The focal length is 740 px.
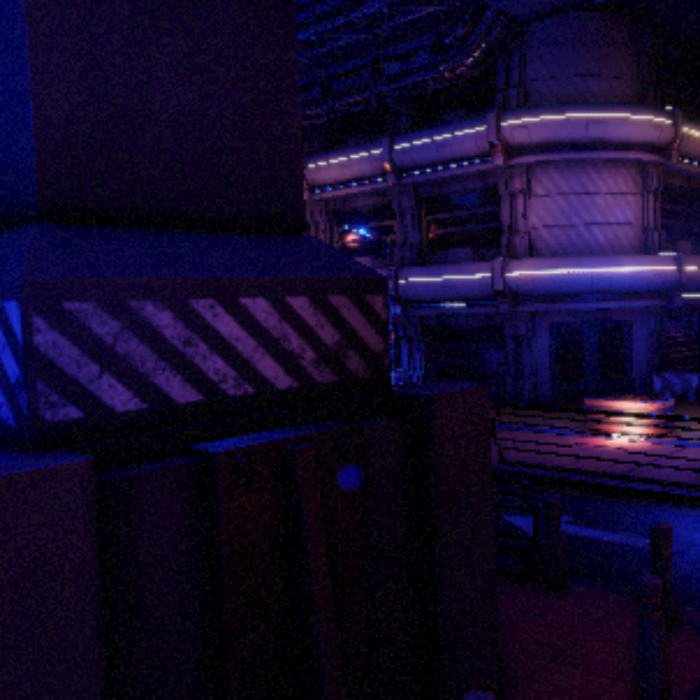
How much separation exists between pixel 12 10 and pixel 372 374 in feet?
11.1

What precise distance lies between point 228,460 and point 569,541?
7.41 metres

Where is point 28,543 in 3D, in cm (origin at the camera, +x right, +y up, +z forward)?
(-149, -93, 405)

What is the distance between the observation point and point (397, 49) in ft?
73.6

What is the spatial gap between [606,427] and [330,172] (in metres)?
16.0

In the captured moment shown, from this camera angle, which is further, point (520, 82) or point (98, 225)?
point (520, 82)

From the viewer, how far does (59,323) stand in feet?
15.2

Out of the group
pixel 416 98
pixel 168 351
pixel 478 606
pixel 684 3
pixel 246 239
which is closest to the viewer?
pixel 168 351

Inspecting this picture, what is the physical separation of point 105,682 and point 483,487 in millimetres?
3157

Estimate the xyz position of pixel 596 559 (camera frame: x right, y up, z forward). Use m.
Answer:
(3.41, -2.89, 9.81)

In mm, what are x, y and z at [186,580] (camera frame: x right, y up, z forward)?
(-909, -1361, 4753)

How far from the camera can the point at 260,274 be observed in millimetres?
5504

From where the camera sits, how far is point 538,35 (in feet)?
73.8

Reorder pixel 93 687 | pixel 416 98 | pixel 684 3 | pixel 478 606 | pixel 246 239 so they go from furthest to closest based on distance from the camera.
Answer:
1. pixel 416 98
2. pixel 684 3
3. pixel 478 606
4. pixel 246 239
5. pixel 93 687

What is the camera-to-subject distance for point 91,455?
184 inches

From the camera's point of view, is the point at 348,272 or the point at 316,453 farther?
the point at 348,272

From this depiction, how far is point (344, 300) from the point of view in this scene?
235 inches

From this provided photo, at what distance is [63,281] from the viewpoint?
15.3 feet

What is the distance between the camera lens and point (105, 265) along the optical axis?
4882 mm

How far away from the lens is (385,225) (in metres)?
28.7

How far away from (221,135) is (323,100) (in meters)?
21.0

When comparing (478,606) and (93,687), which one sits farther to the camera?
(478,606)

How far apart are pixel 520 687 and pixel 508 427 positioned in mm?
13158
